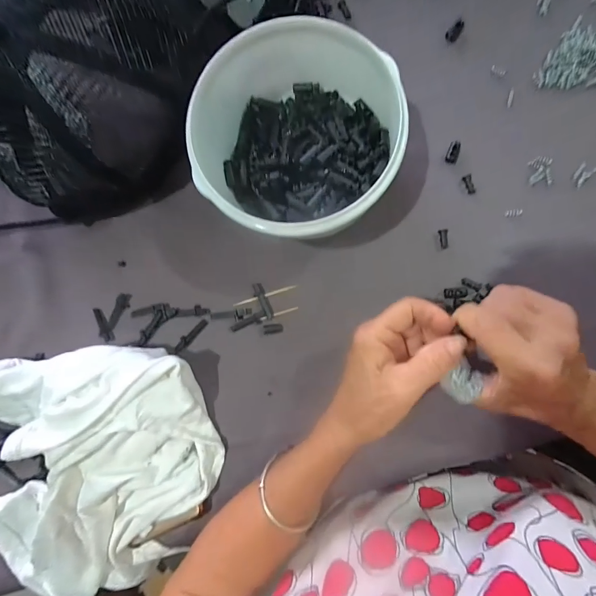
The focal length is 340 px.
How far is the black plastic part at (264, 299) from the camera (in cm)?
31.8
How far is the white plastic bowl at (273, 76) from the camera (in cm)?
28.7
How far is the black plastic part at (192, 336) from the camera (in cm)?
32.1
